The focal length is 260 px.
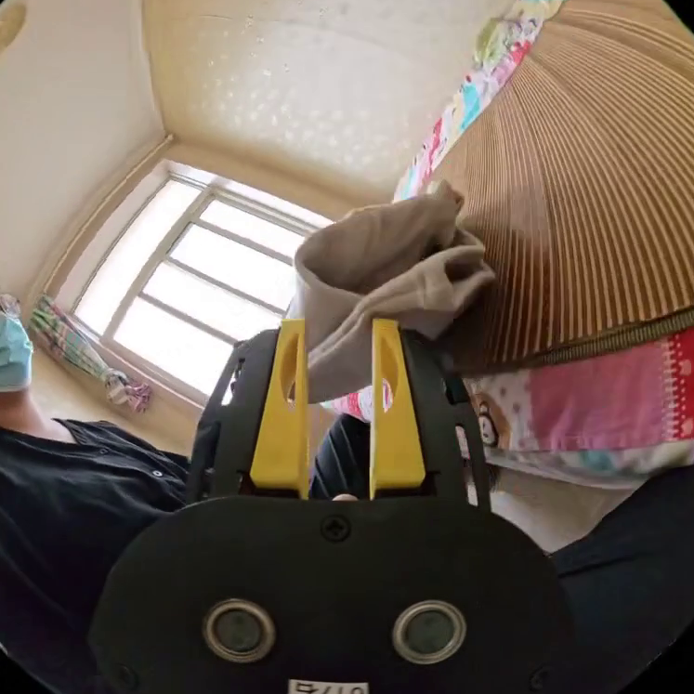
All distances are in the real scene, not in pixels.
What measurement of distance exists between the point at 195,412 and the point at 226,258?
1.47 metres

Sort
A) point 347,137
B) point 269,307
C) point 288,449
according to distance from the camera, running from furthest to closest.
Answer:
point 269,307 > point 347,137 > point 288,449

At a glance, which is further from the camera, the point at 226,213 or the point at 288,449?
the point at 226,213

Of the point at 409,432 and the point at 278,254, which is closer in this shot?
the point at 409,432

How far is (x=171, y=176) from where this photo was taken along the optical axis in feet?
7.77

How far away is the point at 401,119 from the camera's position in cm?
134.0

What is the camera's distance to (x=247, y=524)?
46 millimetres

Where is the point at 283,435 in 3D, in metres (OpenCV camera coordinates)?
(-0.018, 0.025, 0.071)

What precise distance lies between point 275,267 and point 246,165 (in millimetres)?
1214

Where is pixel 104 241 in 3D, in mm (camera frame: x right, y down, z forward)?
(-2566, -1075, 1867)

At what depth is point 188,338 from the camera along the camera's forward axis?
2.08 metres

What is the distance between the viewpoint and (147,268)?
2051mm

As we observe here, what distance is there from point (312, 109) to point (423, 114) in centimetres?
85.0

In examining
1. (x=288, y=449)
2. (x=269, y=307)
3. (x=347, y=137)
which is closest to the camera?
(x=288, y=449)

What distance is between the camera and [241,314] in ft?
7.33

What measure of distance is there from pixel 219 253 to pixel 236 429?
106.46 inches

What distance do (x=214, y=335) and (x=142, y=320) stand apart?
2.534 feet

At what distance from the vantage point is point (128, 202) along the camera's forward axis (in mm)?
1974

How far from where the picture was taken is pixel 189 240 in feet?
7.33

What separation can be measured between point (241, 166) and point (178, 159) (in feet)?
2.77

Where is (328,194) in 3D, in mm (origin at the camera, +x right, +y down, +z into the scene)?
(-173, -1501, 2303)

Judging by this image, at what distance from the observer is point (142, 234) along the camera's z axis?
2.12m
